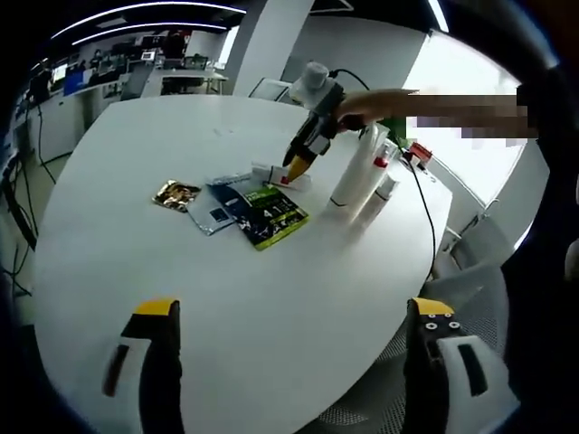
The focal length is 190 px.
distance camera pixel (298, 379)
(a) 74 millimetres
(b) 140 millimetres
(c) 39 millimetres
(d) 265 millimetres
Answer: (b) 140 millimetres
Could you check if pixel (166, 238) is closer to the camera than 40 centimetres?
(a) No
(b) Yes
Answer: (b) Yes
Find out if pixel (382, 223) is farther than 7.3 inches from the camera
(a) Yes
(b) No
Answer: (a) Yes
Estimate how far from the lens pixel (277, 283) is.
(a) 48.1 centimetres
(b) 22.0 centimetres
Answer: (b) 22.0 centimetres
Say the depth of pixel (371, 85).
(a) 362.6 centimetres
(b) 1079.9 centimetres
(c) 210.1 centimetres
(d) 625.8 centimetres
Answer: (c) 210.1 centimetres
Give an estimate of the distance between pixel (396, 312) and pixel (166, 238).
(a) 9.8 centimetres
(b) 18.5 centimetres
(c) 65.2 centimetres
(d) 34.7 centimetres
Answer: (d) 34.7 centimetres
